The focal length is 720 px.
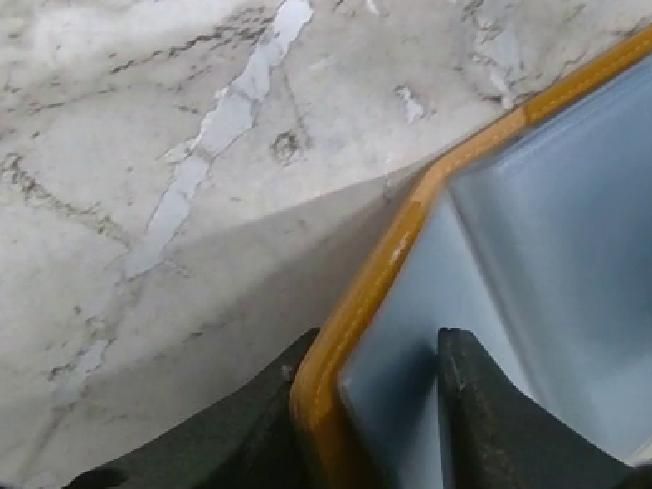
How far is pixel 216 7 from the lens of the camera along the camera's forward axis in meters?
0.139

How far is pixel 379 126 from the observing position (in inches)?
6.14

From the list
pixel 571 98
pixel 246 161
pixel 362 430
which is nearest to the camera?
pixel 362 430

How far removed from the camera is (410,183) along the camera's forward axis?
0.529 feet

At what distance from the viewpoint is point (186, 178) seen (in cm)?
14.3

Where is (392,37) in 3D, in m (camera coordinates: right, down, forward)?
(0.014, -0.044, 0.153)

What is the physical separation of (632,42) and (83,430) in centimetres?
15.6

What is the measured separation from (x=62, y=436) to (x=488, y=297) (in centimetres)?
9.5

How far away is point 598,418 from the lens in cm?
18.4

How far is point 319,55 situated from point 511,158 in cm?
4.9

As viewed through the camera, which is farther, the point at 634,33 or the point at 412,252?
the point at 634,33

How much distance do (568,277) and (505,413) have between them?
3.44 inches

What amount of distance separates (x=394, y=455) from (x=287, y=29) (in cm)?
8.4

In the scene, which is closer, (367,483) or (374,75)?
(367,483)

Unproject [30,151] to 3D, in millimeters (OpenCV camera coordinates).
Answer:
(-51, -16, 132)

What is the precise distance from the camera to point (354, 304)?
0.440 ft

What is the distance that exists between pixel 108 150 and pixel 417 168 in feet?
0.212

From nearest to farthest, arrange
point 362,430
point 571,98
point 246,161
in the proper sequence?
1. point 362,430
2. point 246,161
3. point 571,98

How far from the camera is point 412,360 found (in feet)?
0.457

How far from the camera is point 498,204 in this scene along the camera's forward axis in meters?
0.162

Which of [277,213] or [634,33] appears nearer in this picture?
[277,213]

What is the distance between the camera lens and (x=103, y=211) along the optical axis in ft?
0.454

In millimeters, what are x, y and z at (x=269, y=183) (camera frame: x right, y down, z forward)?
(-11, -12, 149)
